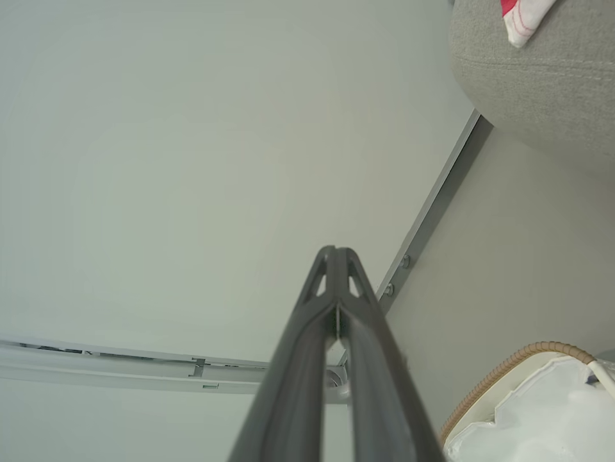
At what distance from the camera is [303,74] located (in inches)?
21.73

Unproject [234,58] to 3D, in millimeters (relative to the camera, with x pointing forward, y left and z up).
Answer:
(528, 121, 289)

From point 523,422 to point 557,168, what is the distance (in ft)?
1.307

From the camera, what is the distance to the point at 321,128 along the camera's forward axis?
60.2 cm

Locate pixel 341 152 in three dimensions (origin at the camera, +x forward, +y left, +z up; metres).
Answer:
(0.630, -0.069, 0.158)

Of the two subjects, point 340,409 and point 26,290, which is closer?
point 26,290

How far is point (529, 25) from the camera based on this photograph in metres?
0.193

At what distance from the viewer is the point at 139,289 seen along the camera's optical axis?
2.397 ft

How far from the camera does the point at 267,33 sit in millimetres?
516

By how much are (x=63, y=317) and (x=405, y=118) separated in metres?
0.872

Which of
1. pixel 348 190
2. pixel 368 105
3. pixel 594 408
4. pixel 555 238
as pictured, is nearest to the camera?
pixel 594 408

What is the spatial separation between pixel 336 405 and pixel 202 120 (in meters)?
0.760

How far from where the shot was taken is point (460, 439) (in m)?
0.416

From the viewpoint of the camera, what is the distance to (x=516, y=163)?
1.899 feet

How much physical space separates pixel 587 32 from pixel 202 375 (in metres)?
0.911

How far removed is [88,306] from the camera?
73.2 centimetres

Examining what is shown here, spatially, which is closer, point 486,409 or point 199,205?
point 486,409

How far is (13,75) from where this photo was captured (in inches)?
19.50

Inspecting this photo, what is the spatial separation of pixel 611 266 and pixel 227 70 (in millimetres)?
652

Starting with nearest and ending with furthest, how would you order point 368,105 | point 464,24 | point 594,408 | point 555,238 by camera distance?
point 464,24 → point 594,408 → point 555,238 → point 368,105

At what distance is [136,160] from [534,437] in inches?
29.77

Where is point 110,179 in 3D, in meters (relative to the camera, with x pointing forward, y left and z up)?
(0.599, 0.365, 0.095)
